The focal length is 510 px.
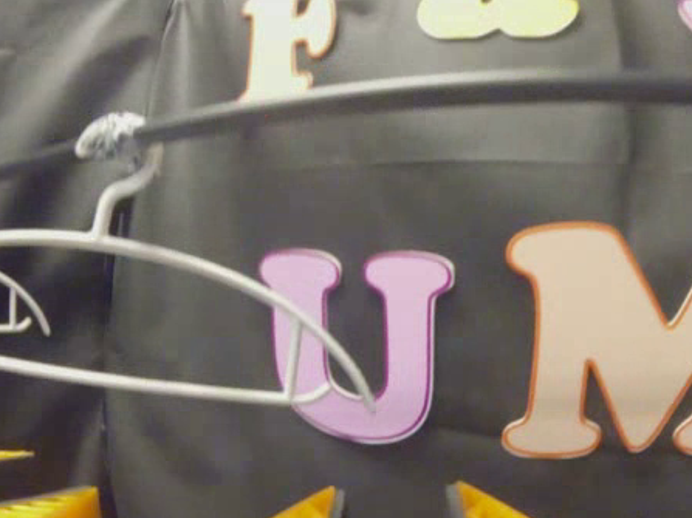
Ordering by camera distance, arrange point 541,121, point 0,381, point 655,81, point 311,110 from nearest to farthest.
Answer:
1. point 655,81
2. point 311,110
3. point 541,121
4. point 0,381

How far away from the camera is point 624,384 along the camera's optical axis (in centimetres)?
47.8

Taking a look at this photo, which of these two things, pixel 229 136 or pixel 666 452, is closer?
pixel 666 452

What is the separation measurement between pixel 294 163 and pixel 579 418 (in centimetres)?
56.8

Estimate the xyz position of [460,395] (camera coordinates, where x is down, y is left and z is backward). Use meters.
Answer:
(0.193, -0.142, -0.583)

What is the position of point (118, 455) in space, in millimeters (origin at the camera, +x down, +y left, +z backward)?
(405, 436, -789)

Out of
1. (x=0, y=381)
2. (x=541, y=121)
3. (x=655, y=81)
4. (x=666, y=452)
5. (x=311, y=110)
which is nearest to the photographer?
(x=655, y=81)

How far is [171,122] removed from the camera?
11.23 inches

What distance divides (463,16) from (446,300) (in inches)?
19.00

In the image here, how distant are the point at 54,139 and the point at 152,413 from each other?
577 mm

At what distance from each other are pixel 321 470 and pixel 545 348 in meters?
0.387

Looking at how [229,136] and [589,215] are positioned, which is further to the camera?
[229,136]

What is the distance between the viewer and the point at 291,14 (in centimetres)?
80.6

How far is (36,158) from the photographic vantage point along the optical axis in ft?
1.097

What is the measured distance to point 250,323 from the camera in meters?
0.768

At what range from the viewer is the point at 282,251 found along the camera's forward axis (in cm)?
74.4

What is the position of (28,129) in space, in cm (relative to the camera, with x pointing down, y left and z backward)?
(-26.3, 55.8, -71.0)

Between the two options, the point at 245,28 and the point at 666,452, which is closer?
the point at 666,452

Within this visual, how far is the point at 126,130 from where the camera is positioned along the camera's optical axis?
0.298 meters

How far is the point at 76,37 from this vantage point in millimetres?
797

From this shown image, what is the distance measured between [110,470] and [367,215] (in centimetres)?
71.5

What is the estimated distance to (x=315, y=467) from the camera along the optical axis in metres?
0.673

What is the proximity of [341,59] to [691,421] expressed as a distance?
76.6 cm
